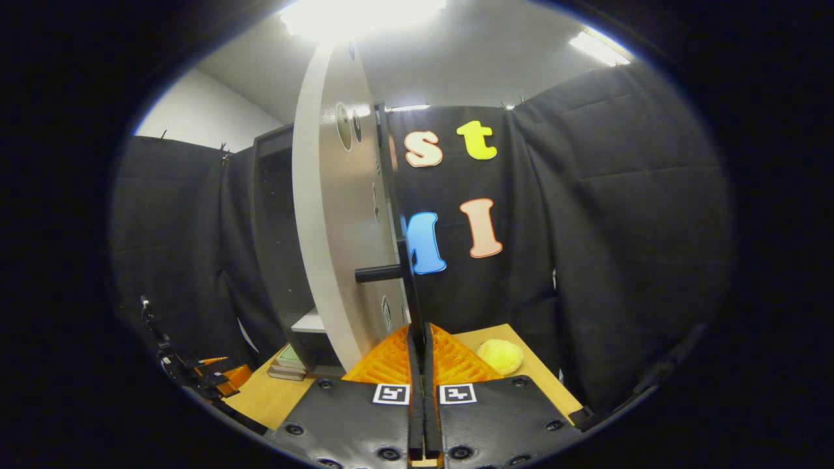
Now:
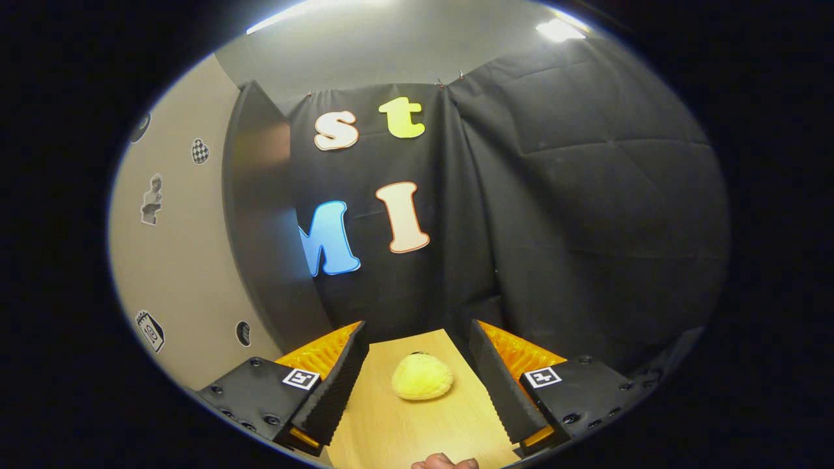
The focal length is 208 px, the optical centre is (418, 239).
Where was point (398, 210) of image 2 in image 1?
[478, 222]
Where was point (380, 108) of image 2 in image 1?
[458, 130]
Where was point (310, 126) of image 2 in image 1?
[400, 143]
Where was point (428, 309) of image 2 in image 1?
[496, 306]
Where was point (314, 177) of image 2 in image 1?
[408, 190]
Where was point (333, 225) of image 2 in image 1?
[426, 232]
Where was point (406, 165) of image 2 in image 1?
[483, 183]
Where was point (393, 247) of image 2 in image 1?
[473, 253]
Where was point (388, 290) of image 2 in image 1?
[465, 290]
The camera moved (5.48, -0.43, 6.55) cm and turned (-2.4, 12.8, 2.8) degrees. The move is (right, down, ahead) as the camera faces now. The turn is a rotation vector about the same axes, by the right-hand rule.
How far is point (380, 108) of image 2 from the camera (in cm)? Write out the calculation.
Same point in image 1: (458, 130)
Lens distortion: too large to triangulate
Depth by eye ≈ 30.0 cm
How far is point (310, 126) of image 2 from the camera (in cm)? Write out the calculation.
Same point in image 1: (400, 143)
Lens distortion: too large to triangulate
Depth by eye ≈ 26.3 cm
